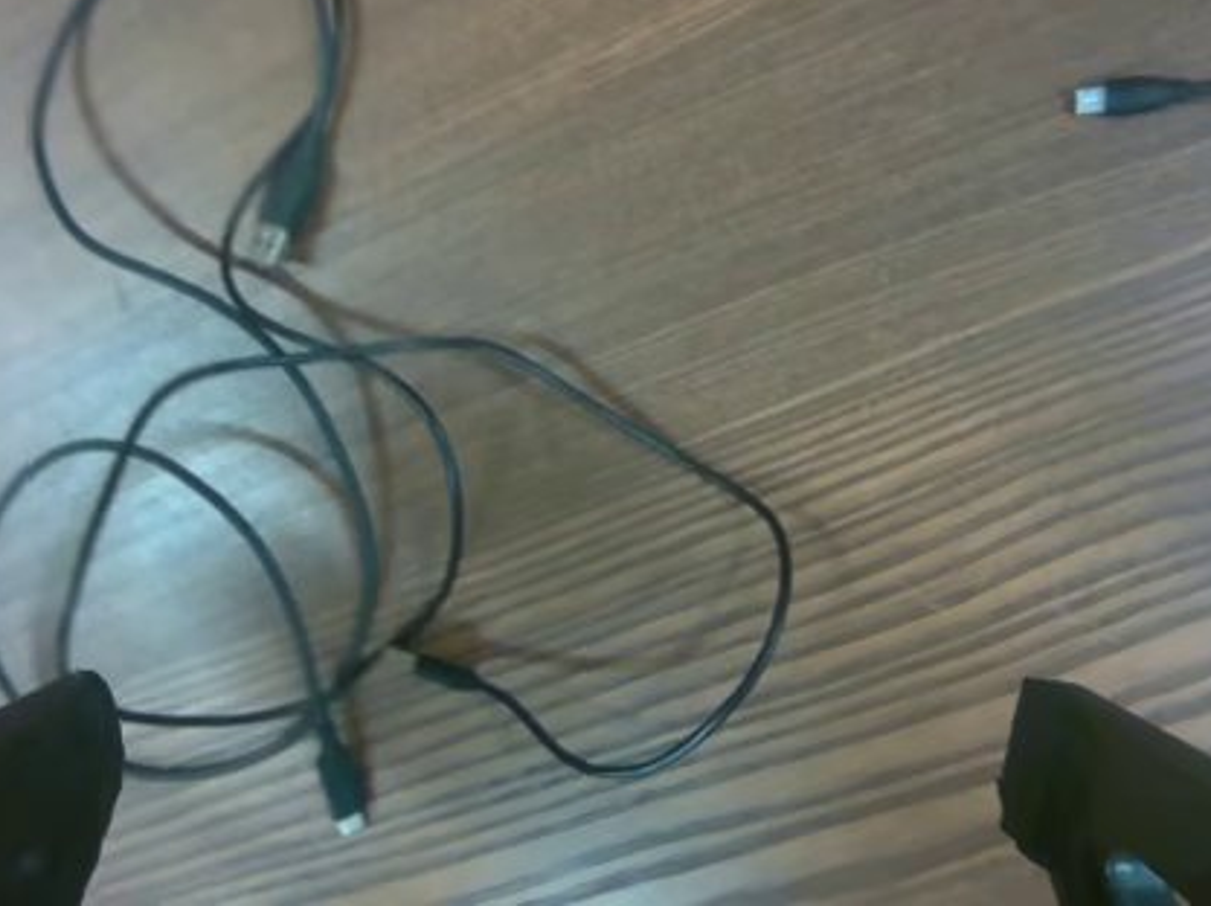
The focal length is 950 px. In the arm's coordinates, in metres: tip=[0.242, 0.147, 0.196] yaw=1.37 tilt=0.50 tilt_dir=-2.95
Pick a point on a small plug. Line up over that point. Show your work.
Small plug: pixel (1131, 94)
Going straight down, the gripper lands at: (713, 508)
Gap right in the picture ≈ 0.123 m
Gap up in the picture ≈ 0.125 m
Picture right, in the arm's axes = (cos(yaw), sin(yaw)) = (cos(1.37), sin(1.37)) = (0.199, 0.980)
Picture up, in the arm's axes = (-sin(yaw), cos(yaw)) = (-0.980, 0.199)
Move = gap right · picture right + gap up · picture up = 0.123 · (0.199, 0.980) + 0.125 · (-0.980, 0.199) = (-0.098, 0.145) m
Target = tip + move = (0.242, 0.147) + (-0.098, 0.145) = (0.144, 0.292) m
Distance to move = √((-0.098)² + 0.145²) = 0.175 m
Already lined up (within 0.02 m)? 0.175 ≥ 0.02, so no
